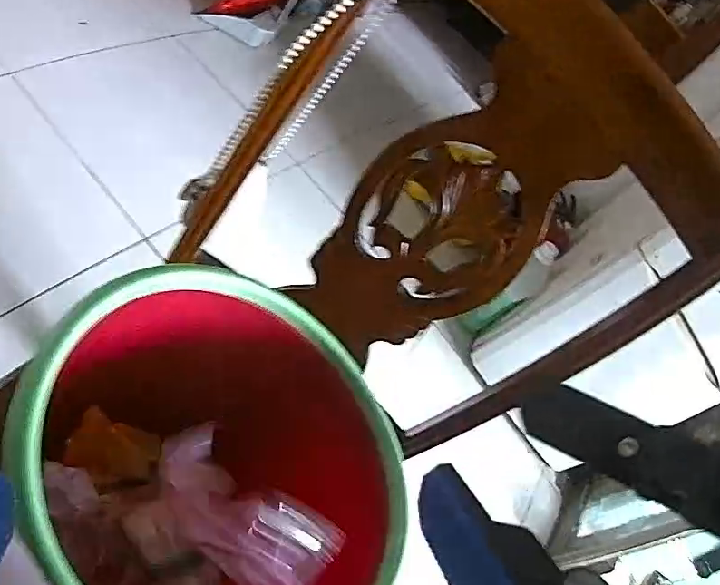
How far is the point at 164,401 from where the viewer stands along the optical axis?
1.368ft

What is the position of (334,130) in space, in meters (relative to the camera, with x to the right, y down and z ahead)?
(-0.069, -0.530, 1.782)

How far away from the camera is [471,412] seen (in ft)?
1.835

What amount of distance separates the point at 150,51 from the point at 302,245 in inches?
29.37

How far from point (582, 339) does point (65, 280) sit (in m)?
0.903

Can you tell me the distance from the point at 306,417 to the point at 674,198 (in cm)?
35.3

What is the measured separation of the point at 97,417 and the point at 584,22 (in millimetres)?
487

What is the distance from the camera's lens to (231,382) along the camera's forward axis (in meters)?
0.407

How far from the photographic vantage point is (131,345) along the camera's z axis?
13.27 inches

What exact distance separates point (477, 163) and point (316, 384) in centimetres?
22.9

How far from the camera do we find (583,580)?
0.258 feet

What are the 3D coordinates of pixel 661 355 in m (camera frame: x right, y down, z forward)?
(0.772, 0.140, 1.255)

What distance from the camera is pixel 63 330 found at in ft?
0.820

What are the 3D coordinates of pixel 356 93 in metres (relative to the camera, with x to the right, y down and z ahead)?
(0.014, -0.740, 2.011)

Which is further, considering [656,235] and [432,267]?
[656,235]

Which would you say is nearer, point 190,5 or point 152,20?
point 152,20

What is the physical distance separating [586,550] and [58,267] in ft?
4.838

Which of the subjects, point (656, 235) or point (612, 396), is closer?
point (656, 235)

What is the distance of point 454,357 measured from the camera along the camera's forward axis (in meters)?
1.574

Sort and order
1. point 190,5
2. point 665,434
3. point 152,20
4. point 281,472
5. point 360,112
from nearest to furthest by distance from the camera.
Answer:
point 665,434 < point 281,472 < point 152,20 < point 190,5 < point 360,112

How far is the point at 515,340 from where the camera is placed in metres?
1.486

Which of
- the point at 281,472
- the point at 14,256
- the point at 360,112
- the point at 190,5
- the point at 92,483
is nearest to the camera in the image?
the point at 92,483

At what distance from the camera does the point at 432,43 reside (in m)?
2.864
